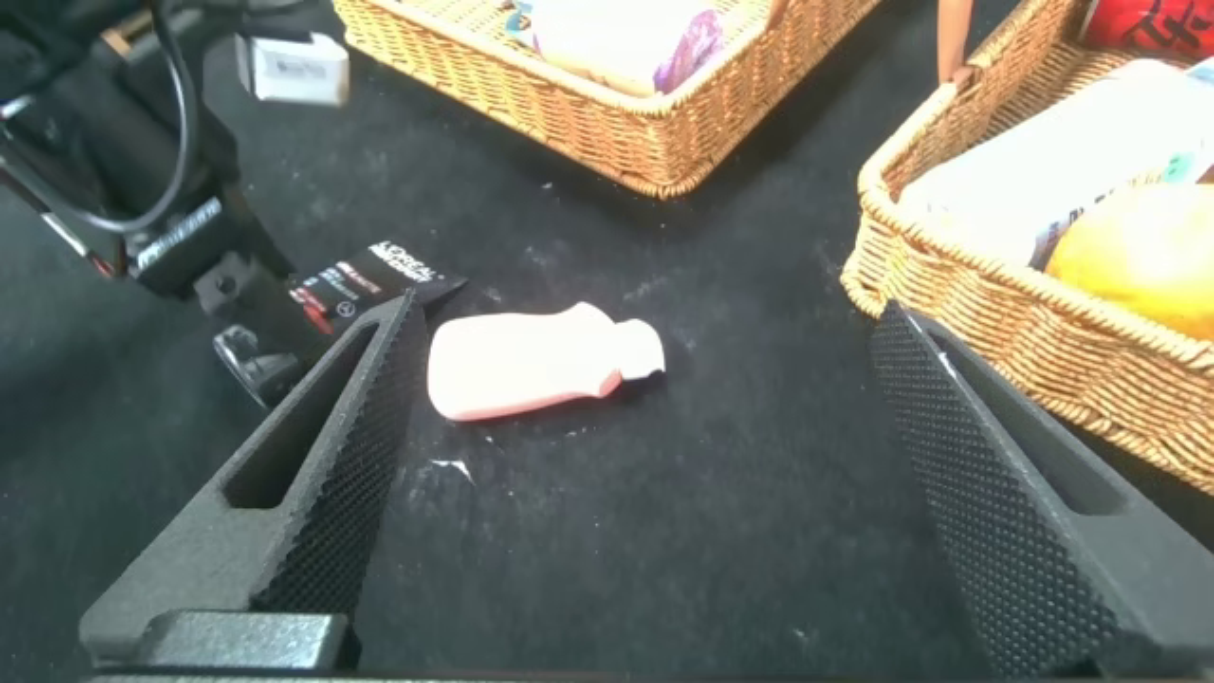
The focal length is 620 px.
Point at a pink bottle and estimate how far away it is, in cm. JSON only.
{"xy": [530, 365], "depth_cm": 30.0}
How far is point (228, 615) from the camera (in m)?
0.066
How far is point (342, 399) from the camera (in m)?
0.097
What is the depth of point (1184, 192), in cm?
22.2
